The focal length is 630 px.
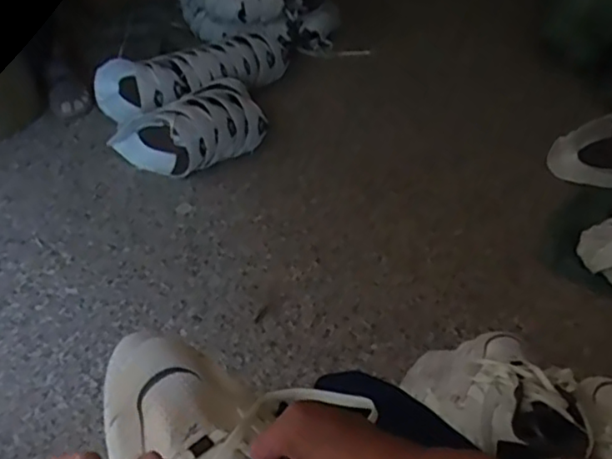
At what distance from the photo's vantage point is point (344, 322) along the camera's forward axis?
1.121 meters

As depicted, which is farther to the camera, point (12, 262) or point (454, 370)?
point (12, 262)

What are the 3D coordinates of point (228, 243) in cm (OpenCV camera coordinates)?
(-15.2, 2.7, 122.0)

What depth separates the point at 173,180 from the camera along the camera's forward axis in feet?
4.470

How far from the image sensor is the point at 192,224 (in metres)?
1.261

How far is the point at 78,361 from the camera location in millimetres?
1005

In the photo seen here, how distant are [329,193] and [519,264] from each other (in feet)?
1.348

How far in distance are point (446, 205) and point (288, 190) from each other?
1.091 ft

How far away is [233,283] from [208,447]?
726 millimetres

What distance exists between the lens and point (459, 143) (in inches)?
62.80

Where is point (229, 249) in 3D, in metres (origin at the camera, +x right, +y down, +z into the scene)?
(-0.147, 0.039, 1.207)

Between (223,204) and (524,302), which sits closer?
(524,302)

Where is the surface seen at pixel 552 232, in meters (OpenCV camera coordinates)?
(0.502, 0.006, 1.273)

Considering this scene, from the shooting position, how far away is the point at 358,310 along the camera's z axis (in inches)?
44.74

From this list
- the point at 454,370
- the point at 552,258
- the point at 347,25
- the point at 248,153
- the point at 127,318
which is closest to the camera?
the point at 454,370

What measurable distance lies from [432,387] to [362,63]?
3.813 ft

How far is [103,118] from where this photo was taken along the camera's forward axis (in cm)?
153.9

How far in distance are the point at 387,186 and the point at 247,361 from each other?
505 mm

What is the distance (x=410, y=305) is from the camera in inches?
44.37

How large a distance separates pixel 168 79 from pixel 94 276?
1.791 ft

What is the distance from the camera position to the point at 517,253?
3.958ft

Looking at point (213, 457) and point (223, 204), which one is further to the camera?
point (223, 204)

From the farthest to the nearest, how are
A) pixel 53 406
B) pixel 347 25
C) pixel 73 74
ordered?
pixel 347 25 > pixel 73 74 > pixel 53 406
